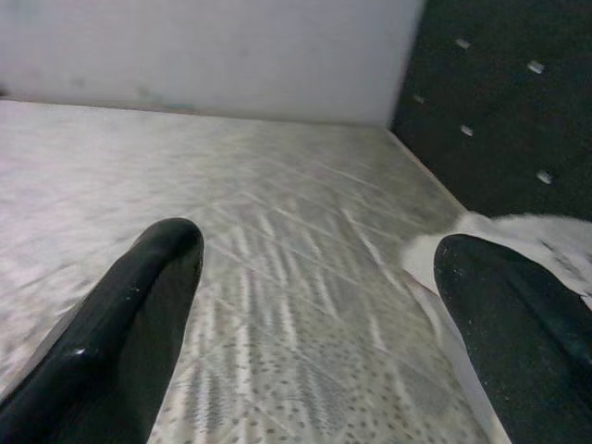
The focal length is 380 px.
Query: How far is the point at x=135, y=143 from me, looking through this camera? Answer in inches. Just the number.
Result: 39.7
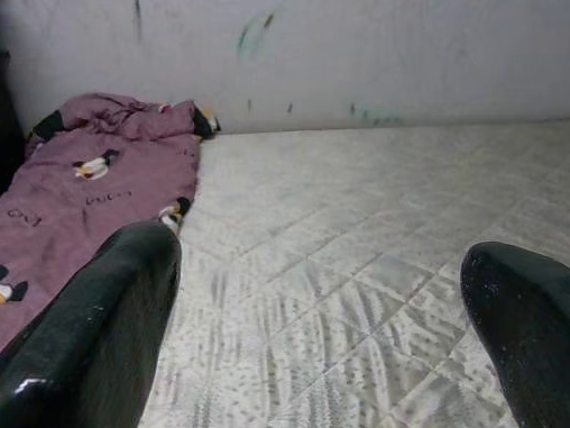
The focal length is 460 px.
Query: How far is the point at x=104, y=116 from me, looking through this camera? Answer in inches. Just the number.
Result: 49.6
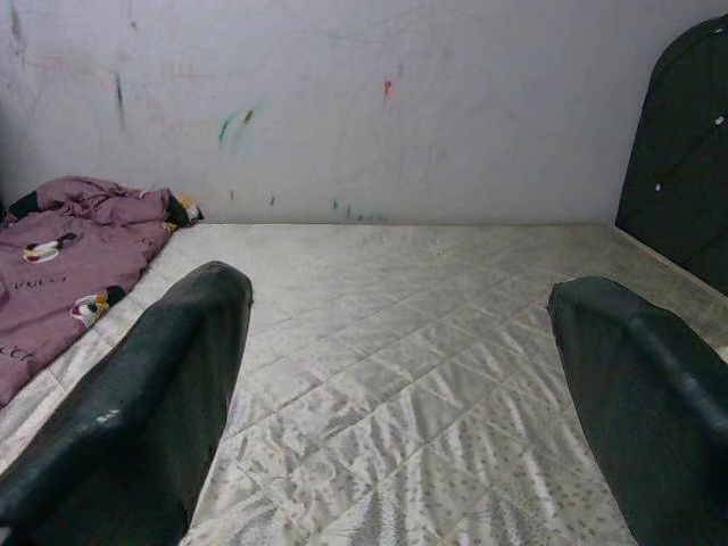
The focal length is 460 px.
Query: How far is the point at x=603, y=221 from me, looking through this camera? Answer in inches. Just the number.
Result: 55.3
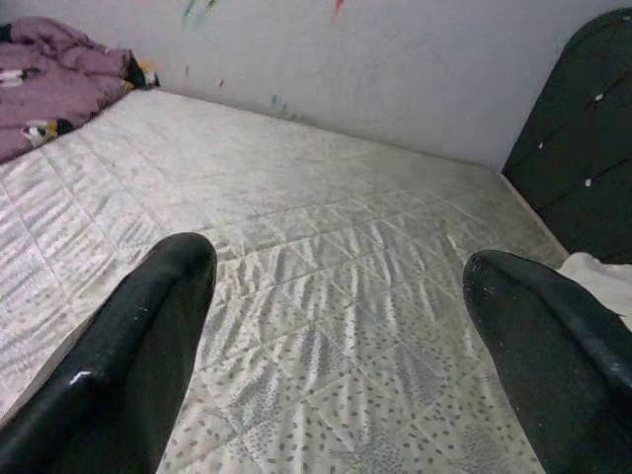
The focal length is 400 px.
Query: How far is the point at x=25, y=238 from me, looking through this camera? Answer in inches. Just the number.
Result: 25.5
